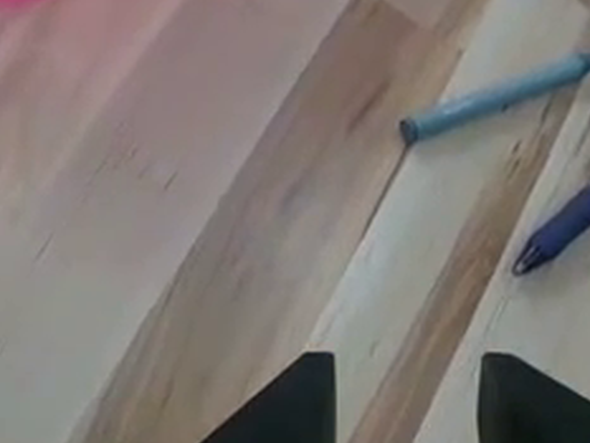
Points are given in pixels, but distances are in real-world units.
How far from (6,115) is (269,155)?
0.079 m

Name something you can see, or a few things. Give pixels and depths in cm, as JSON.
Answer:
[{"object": "grey-blue crayon", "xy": [500, 97], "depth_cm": 28.7}]

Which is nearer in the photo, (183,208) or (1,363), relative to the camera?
(1,363)

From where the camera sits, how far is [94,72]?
257 mm

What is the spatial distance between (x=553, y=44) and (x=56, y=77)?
0.581 ft

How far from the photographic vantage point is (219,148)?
0.260m

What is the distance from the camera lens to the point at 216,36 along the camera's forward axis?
271 millimetres

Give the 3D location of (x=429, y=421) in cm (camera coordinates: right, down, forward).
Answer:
(4.2, 6.3, 25.2)

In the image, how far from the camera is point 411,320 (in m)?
0.260

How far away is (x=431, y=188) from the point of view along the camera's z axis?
0.901 feet

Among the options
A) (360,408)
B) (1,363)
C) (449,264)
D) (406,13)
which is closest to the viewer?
(1,363)

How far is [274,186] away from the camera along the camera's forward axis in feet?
0.858

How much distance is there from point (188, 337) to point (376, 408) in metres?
0.061

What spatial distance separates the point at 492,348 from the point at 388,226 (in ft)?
0.172

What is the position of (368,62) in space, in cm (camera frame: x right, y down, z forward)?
(2.6, -5.4, 28.2)

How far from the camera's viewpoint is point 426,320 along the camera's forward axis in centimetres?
26.1

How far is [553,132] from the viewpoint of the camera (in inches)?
11.52

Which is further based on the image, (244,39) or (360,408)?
(244,39)
